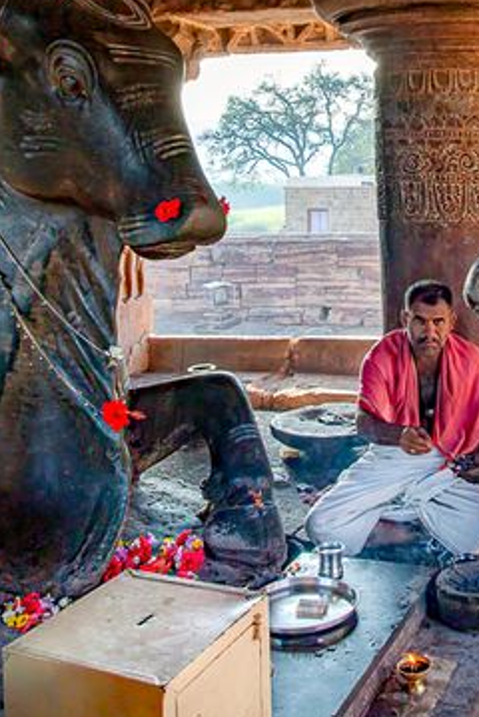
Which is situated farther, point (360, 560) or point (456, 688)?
point (360, 560)

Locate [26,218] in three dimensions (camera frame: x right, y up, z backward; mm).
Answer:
(-546, 364, -2711)

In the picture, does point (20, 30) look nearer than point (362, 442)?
Yes

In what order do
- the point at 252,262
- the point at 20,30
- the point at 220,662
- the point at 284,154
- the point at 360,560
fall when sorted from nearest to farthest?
the point at 220,662
the point at 20,30
the point at 360,560
the point at 252,262
the point at 284,154

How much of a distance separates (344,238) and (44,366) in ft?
63.6

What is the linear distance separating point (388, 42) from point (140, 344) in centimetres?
471

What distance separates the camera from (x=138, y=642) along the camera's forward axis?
6.17ft

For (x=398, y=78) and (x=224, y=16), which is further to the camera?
(x=224, y=16)

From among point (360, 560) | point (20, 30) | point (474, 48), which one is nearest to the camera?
point (20, 30)

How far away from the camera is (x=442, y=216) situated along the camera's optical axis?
14.8 ft

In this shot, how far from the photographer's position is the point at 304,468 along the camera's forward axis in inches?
200

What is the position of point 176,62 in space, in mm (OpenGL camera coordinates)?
(-170, 789, -2730)

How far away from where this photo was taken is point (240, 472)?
3.32 meters

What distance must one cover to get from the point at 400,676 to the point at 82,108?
5.49ft

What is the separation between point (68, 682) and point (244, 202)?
54.3 m

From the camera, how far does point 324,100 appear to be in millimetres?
34597

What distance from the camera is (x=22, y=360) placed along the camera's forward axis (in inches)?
110

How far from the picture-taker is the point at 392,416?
4.06 meters

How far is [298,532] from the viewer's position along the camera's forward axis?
410 cm

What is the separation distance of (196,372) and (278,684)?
126cm

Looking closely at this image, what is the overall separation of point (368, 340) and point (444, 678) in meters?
5.65

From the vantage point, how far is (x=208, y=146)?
3652cm

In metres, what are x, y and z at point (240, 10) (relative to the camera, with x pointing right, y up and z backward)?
(0.00, 2.45, -7.15)
